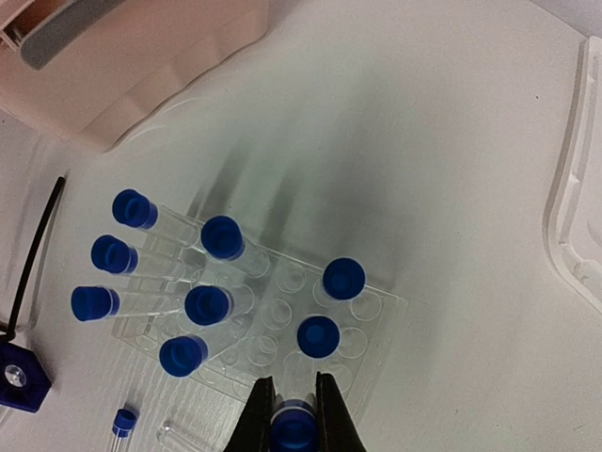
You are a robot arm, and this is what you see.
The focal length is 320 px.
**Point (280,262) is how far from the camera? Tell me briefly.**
Somewhere near 18.3 centimetres.

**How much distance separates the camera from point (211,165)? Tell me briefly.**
20.0 centimetres from the camera.

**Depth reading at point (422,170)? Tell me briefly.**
Point (422,170) sits about 19.3 centimetres away.

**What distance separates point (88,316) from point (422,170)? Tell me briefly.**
About 19.4 centimetres, straight-line.

